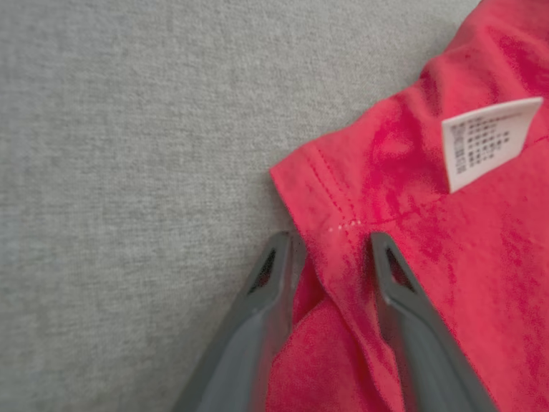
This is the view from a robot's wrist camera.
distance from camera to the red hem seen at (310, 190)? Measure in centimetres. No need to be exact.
~11 centimetres

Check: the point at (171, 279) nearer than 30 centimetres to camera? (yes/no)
yes

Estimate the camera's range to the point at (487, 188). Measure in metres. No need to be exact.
~0.12 metres

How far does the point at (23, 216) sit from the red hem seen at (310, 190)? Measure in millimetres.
~72 millimetres

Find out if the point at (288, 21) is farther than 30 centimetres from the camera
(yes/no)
no

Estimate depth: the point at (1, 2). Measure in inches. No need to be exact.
~4 inches

